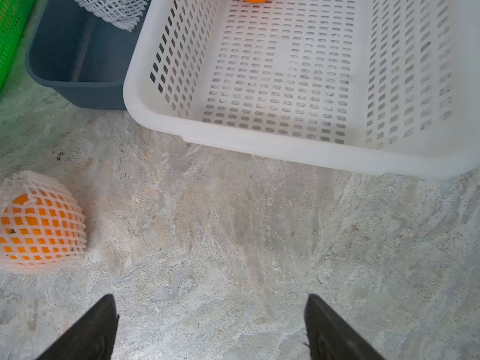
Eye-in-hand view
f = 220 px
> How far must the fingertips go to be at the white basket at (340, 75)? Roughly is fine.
30 centimetres away.
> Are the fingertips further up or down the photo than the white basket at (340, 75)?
The fingertips are further down in the photo.
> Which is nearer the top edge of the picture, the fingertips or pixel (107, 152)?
Pixel (107, 152) is nearer the top of the picture than the fingertips.
